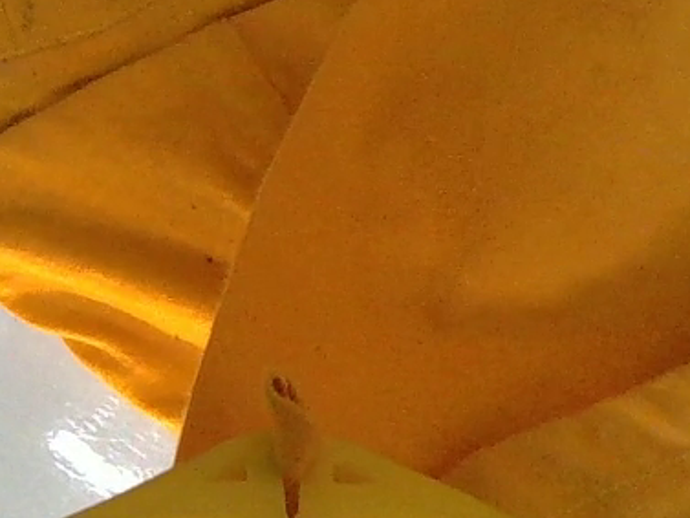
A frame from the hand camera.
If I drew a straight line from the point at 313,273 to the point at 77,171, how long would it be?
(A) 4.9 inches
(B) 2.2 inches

(B) 2.2 inches

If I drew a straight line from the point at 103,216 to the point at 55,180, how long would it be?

0.5 inches

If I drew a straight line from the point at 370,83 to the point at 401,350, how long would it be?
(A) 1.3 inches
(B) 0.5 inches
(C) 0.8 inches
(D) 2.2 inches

(D) 2.2 inches

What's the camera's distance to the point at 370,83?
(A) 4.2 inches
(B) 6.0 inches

(B) 6.0 inches

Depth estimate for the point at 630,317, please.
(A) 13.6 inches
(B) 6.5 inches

(B) 6.5 inches

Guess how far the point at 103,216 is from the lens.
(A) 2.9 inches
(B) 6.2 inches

(B) 6.2 inches

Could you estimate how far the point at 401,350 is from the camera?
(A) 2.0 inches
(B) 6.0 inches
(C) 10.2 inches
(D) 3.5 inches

(B) 6.0 inches

